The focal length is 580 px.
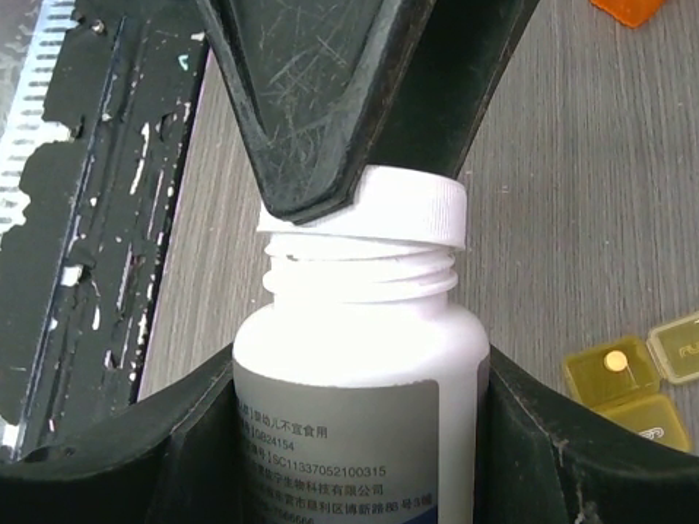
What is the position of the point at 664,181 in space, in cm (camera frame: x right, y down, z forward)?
(17.5, -4.5, 31.1)

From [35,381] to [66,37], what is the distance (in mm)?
238

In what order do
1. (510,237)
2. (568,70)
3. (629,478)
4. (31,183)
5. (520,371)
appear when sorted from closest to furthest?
1. (629,478)
2. (520,371)
3. (510,237)
4. (568,70)
5. (31,183)

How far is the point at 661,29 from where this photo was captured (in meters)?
0.34

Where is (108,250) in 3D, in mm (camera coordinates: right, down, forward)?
(-145, -7, 351)

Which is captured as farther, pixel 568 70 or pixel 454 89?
pixel 568 70

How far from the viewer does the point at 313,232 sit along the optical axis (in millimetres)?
96

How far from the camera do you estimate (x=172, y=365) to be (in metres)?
0.32

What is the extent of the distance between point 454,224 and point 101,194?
0.32 meters

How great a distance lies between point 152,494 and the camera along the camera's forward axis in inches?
2.96

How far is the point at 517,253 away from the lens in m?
0.31

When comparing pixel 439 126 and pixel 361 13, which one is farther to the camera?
pixel 439 126

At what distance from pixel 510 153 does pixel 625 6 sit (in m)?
0.11

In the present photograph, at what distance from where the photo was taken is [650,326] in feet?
0.94

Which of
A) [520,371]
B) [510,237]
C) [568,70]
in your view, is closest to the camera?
[520,371]

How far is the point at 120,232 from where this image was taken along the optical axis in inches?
13.92

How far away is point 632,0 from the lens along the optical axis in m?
0.33

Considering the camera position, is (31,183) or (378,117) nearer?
(378,117)

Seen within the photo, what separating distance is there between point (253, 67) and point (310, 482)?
6.8cm

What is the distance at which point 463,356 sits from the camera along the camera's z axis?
3.84 inches

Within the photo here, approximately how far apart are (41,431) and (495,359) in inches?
11.54

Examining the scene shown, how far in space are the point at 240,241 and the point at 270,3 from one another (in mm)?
253

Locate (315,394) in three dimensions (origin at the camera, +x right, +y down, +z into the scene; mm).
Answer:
(-5, 21, 92)
